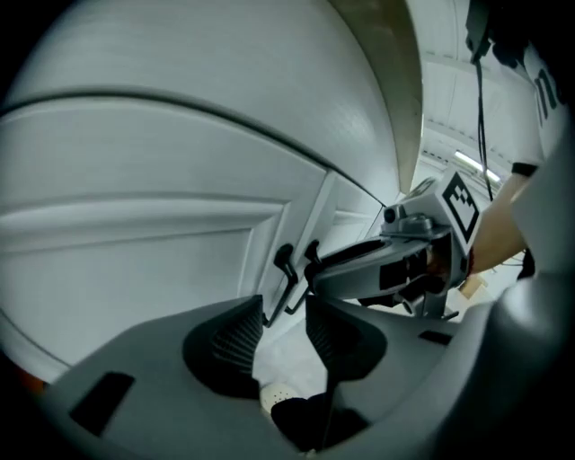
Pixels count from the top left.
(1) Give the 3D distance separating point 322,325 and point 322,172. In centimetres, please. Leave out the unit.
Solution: 11.8
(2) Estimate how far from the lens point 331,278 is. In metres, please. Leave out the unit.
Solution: 0.100
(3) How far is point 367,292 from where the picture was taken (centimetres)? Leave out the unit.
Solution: 8.8
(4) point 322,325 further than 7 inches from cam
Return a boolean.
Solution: False
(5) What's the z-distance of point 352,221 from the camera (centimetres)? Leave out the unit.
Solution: 19.1
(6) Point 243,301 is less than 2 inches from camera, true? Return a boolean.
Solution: False
